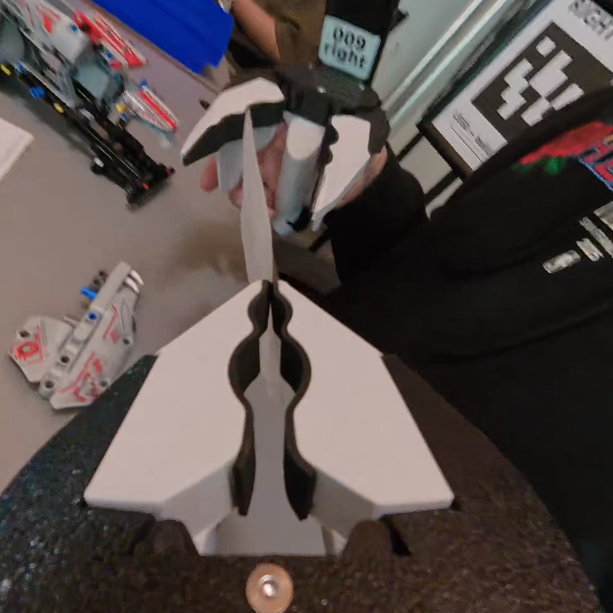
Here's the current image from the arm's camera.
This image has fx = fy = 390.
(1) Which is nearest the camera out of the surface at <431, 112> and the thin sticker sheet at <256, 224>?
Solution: The thin sticker sheet at <256, 224>.
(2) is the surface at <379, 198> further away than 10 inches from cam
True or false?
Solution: True.
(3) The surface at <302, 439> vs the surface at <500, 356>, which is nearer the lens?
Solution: The surface at <302, 439>.
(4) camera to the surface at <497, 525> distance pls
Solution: Around 2.5 inches.
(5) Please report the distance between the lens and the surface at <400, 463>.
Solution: Around 2.8 inches.
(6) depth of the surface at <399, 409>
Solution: Around 3.3 inches.
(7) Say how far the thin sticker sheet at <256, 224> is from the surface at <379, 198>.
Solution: Around 9.7 inches.
